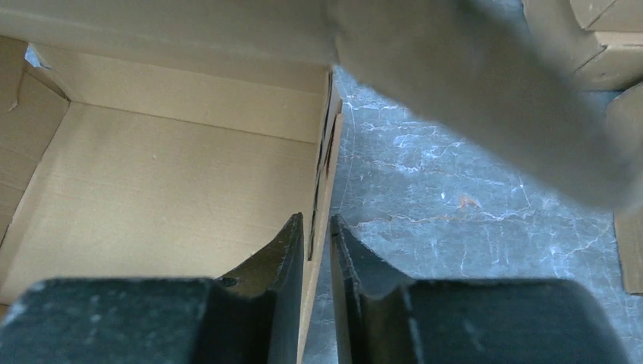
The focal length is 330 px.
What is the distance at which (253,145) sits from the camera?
0.950 ft

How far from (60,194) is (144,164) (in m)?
0.072

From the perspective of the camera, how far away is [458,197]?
286 millimetres

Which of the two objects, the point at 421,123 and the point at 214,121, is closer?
the point at 214,121

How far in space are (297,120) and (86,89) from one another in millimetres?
181

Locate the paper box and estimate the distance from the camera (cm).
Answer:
(167, 197), 27.6 cm

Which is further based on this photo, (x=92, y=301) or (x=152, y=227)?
(x=152, y=227)

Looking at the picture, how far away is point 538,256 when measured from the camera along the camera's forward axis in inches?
10.70

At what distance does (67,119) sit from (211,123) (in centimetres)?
13.2

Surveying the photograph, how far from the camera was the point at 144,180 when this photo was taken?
0.919 feet

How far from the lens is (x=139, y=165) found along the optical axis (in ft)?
0.931

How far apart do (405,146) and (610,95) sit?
216 mm

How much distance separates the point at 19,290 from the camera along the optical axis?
253 millimetres

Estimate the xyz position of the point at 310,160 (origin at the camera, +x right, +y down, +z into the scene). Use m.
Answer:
(-0.008, -0.020, 0.286)

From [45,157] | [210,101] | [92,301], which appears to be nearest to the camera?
[92,301]

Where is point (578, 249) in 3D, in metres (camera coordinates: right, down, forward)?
(0.219, 0.056, 0.274)

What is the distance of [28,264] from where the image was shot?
259 millimetres

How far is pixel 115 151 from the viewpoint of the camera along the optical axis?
286mm
